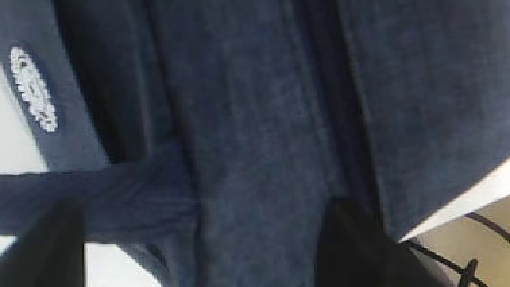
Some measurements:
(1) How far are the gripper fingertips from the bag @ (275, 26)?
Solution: 2 in
